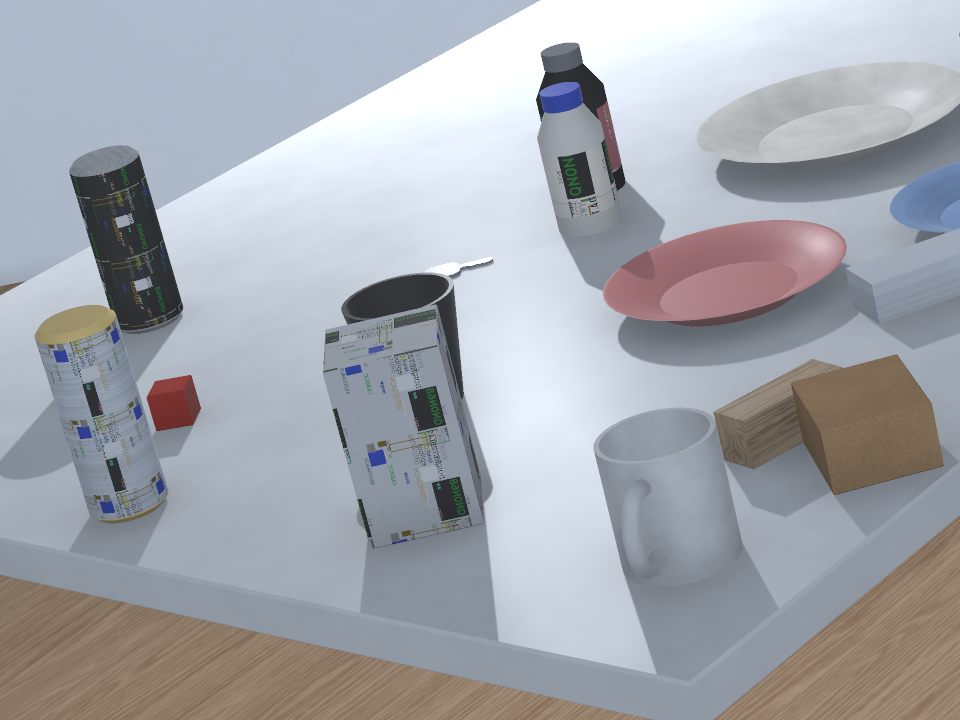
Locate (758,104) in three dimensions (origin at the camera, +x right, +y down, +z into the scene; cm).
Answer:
(21.8, -20.0, 238.5)

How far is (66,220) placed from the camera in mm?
5434

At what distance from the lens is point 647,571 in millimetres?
1660

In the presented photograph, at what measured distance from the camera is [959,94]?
2.281 meters

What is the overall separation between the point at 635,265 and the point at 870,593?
63.11 inches

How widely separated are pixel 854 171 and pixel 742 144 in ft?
0.388

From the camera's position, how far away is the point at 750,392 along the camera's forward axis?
1834mm

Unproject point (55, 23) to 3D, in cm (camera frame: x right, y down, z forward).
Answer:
(-73.7, -58.4, 529.4)

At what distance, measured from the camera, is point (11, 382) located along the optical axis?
2.247 m

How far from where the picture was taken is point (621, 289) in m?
2.088

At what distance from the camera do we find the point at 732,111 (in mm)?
2375

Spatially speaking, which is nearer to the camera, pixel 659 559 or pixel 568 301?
pixel 659 559

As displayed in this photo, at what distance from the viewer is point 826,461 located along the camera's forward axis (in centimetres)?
174.5

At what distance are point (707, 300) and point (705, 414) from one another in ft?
1.201

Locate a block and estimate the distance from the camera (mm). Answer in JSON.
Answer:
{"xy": [764, 419], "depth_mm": 1807}

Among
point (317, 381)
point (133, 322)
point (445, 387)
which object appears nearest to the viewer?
point (445, 387)

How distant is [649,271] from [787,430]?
32.0cm

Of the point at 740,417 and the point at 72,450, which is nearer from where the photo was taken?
the point at 740,417
